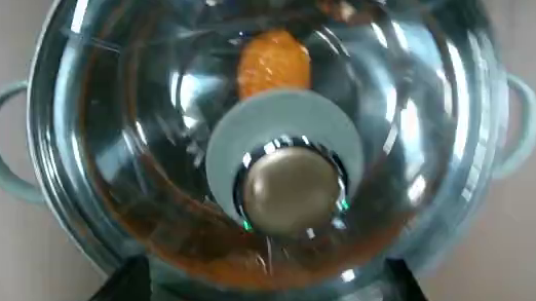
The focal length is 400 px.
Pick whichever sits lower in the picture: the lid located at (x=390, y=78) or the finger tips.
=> In the picture, the finger tips appear lower than the lid located at (x=390, y=78).
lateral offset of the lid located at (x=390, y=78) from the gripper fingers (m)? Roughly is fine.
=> The arm's lateral step to align the jaws with the lid located at (x=390, y=78) is 0.07 metres right.
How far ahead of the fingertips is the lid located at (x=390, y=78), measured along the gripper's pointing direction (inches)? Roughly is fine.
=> Looking down the gripper's axis, the fingertips are behind the lid located at (x=390, y=78) by 4 inches.
